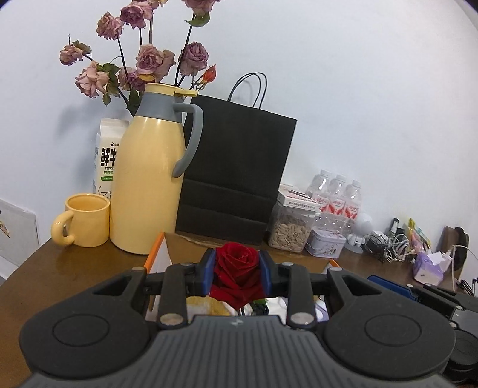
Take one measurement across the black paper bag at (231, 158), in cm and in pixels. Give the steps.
Actual size ≈ 32.6 cm
Opposite edges: (212, 237), (245, 106)
Size in the image = √((245 - 212)² + (237 - 106)²) = 135 px
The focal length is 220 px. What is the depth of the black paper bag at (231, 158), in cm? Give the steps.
Depth = focal length · actual size / size in the image = 220 · 32.6 / 135 = 53.1 cm
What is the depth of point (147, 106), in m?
0.34
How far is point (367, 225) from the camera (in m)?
0.65
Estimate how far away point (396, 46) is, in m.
0.54
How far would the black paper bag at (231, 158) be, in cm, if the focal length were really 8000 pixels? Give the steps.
Depth = focal length · actual size / size in the image = 8000 · 32.6 / 135 = 1931.9 cm
